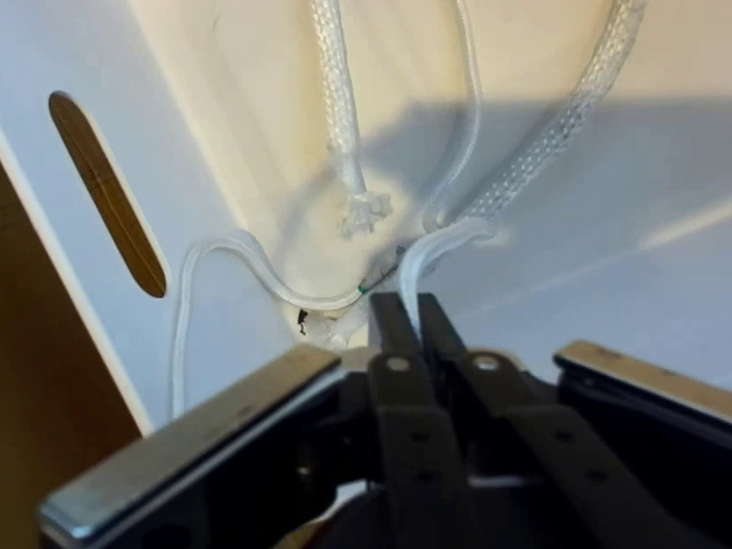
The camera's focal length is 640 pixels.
Measured in 3D, the distance from the spot at pixel (459, 256) to the spot at pixel (257, 63) is 15 centimeters.
From the look of it, the spot at pixel (257, 63) is 35 centimeters from the camera.
The camera depth at the spot at pixel (14, 134) is 22 centimeters.
From the camera's viewpoint, the closer of the spot at pixel (459, 256) and the spot at pixel (231, 344) is the spot at pixel (231, 344).
The spot at pixel (213, 220) is at a depth of 35 centimeters.
From the viewpoint of this photo, the spot at pixel (671, 296) is 36 centimeters away.
From the look of it, the spot at pixel (663, 216) is 35 centimeters from the camera.
